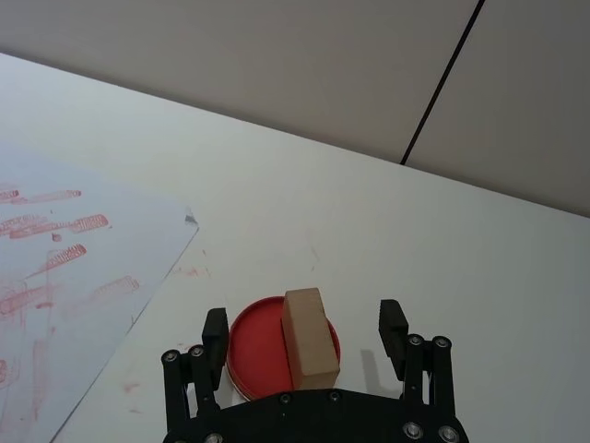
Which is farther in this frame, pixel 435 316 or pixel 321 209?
pixel 321 209

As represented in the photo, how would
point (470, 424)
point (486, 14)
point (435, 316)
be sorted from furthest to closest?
1. point (486, 14)
2. point (435, 316)
3. point (470, 424)

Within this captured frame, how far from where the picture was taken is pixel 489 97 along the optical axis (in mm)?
334

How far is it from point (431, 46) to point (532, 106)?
0.113m

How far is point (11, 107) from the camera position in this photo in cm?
30.4

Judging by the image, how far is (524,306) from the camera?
10.83 inches

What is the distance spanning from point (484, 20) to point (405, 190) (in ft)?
0.505

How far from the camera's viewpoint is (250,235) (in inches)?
10.44

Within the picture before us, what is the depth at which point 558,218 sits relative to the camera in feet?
1.218

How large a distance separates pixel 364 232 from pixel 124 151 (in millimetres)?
205

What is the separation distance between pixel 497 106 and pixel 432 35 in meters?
0.093

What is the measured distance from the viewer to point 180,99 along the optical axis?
1.268 feet

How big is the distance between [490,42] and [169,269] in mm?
317

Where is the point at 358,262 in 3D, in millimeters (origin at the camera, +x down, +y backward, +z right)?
(31, -271, 46)

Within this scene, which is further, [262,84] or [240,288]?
[262,84]

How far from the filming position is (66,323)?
19.5cm

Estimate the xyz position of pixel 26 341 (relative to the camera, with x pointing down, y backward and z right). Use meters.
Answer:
(0.062, -0.186, -0.140)

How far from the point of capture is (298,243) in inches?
10.66

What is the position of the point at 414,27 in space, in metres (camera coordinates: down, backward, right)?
(-0.167, -0.308, 0.101)

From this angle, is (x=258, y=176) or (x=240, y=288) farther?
(x=258, y=176)

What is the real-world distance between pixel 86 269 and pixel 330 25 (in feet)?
0.902

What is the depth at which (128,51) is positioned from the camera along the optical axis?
0.363 m

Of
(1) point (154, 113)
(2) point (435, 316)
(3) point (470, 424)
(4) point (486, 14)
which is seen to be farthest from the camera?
(1) point (154, 113)
